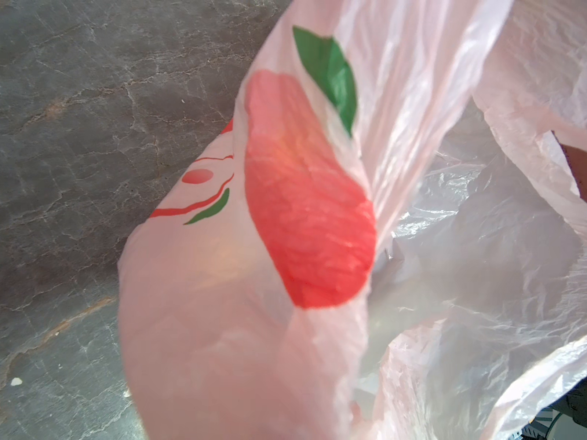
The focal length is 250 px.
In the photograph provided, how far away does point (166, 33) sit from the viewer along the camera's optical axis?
10.50 inches

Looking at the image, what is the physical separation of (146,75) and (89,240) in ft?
0.529

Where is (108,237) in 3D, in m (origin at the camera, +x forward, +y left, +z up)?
(0.229, 0.168, -0.015)

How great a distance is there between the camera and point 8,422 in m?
0.196

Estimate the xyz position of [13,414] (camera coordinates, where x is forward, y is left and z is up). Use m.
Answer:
(0.198, 0.216, -0.140)

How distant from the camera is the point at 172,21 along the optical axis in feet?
0.888

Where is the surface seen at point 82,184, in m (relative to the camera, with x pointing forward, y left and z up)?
(0.229, 0.191, 0.030)

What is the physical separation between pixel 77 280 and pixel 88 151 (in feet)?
0.358

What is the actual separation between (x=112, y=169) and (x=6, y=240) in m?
0.093

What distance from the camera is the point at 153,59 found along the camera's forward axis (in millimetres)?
260

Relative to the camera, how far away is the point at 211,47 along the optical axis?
27.9cm

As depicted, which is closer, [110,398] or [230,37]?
[110,398]

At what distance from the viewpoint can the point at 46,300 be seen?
212 mm

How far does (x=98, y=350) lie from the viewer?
0.713 feet

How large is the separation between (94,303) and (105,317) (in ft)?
0.049

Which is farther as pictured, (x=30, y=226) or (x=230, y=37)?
(x=230, y=37)

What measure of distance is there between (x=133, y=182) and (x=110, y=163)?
2.5 centimetres

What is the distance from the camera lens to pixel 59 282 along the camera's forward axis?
0.708 ft

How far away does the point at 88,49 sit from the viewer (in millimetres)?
244

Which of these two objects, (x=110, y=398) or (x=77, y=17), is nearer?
(x=110, y=398)

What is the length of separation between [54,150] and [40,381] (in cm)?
18.1
